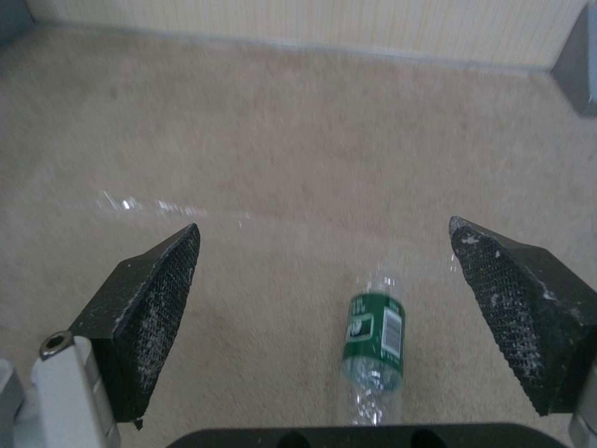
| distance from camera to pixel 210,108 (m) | 0.51 |
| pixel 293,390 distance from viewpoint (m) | 0.28 |
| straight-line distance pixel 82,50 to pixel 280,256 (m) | 0.56 |
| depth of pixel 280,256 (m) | 0.36 |
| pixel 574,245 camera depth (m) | 0.38 |
